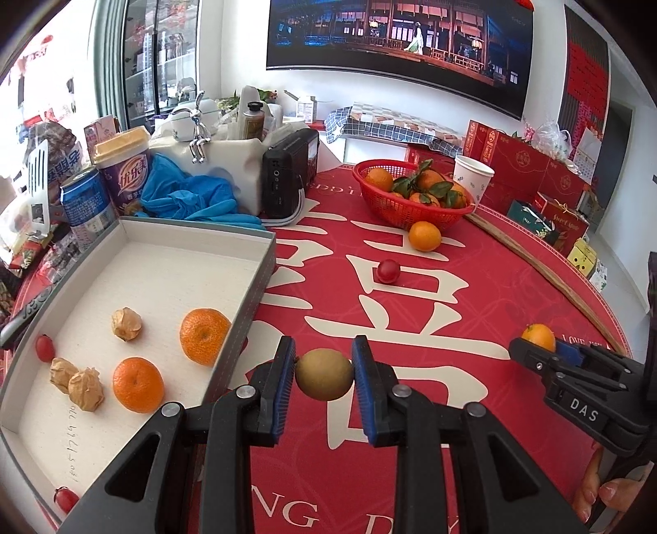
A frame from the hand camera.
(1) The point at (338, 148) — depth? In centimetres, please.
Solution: about 144 cm
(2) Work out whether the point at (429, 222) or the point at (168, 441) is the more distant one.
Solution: the point at (429, 222)
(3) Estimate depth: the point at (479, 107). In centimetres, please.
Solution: about 119 cm
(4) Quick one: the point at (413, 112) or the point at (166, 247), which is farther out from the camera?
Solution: the point at (413, 112)
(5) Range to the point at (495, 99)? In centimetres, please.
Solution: about 106 cm
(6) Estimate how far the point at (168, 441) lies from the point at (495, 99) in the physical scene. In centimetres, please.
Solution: about 204 cm
